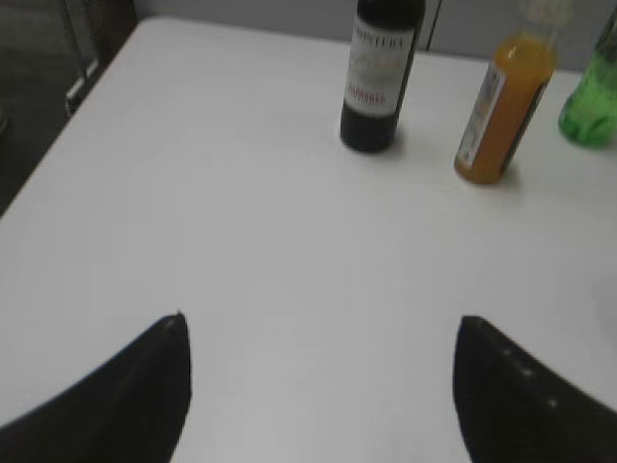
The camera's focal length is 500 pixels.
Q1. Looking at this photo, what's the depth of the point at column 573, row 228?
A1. Close to 49.2 centimeters.

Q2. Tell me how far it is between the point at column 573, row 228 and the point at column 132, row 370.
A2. It comes to 49.4 centimeters.

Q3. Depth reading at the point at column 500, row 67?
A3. It's about 44.6 centimeters away.

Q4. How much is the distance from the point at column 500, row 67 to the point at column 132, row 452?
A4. ~44.8 centimeters

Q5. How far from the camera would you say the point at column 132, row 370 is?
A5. About 9.2 centimeters from the camera.

